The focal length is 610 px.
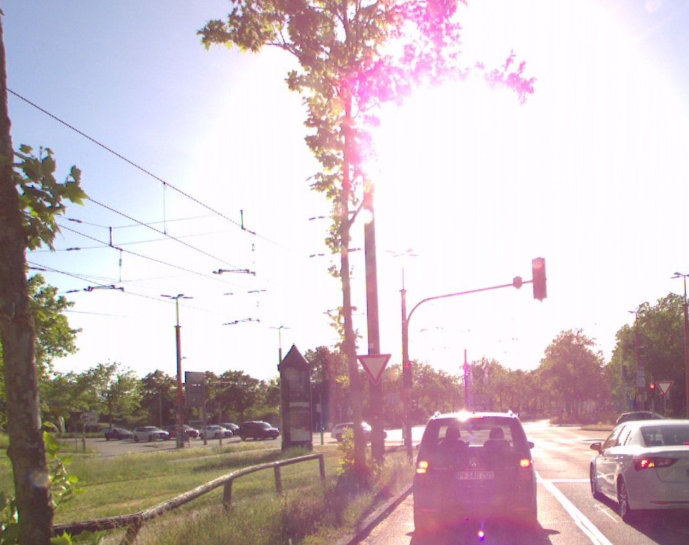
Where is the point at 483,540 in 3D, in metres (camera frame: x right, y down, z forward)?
(1.66, 3.19, 6.94)

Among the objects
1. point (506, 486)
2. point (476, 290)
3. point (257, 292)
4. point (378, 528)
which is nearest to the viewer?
point (506, 486)

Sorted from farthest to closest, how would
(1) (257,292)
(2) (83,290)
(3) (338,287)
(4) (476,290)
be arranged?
(1) (257,292) → (2) (83,290) → (4) (476,290) → (3) (338,287)

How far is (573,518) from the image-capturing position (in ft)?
26.9

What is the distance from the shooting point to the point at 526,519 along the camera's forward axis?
7702 mm

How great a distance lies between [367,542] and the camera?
23.4 ft

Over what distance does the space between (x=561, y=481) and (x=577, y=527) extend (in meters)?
5.92

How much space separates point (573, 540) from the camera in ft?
22.2

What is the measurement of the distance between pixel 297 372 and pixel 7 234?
27261 millimetres

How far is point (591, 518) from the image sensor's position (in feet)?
26.6

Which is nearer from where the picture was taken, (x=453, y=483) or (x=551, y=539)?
(x=551, y=539)

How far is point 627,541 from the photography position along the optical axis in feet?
20.7

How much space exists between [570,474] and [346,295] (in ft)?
24.4

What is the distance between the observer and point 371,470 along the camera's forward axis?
12.5 metres

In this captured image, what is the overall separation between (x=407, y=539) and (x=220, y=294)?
710 inches

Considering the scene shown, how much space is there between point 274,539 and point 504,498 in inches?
115

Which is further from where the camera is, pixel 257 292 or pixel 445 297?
pixel 257 292

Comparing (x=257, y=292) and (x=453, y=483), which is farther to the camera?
(x=257, y=292)

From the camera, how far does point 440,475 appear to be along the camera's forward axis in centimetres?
765

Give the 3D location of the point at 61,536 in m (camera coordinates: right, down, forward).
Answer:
(-1.71, 1.60, 3.91)

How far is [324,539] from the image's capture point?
22.2 feet

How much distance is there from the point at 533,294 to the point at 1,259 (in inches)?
562

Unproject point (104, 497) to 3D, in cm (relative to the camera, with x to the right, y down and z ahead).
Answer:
(-482, 453, 1305)
